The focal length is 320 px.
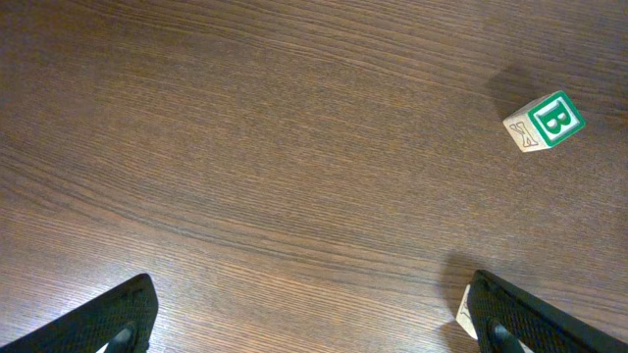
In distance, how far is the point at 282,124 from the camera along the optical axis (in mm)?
258

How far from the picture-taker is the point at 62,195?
0.266 metres

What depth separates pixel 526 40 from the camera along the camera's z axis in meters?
0.250

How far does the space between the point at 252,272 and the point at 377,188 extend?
0.394ft

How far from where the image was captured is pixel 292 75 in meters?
0.259

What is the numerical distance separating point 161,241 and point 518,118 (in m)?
0.292

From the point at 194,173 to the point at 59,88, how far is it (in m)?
0.140

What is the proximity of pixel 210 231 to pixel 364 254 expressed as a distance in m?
0.125

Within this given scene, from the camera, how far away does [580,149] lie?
0.246 meters

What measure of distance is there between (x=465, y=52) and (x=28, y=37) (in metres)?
0.367

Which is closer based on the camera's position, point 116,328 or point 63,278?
point 116,328

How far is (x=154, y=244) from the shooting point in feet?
0.855

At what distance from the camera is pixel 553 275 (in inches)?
9.62

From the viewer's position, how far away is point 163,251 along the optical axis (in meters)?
0.260

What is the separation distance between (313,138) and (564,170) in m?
0.198

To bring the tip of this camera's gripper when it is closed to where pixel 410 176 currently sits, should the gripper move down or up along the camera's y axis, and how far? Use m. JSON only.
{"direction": "up", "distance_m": 0.034}

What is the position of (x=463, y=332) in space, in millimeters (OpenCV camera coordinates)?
(116, 122, 247)

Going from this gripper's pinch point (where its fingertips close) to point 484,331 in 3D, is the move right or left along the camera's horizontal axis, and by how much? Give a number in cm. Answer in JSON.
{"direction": "right", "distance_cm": 4.7}

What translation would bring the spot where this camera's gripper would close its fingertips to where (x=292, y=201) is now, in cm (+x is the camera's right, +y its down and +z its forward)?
(-1.7, -1.4, 16.1)

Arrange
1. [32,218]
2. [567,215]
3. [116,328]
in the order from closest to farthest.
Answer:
[116,328] < [567,215] < [32,218]

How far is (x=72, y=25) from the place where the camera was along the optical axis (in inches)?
10.63

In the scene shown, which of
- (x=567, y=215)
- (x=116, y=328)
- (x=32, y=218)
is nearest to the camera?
(x=116, y=328)

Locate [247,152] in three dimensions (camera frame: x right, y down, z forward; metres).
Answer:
(-0.055, -0.020, 0.259)

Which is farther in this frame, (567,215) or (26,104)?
(26,104)

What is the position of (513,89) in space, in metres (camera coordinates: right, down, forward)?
(0.157, -0.069, 0.250)

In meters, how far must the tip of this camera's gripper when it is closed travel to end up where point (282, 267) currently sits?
0.166
